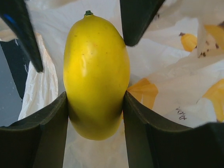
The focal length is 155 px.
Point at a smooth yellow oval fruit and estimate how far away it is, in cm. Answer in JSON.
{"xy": [96, 70], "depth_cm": 11.0}
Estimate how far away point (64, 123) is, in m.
0.12
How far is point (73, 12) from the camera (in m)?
0.34
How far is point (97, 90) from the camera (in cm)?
11.2
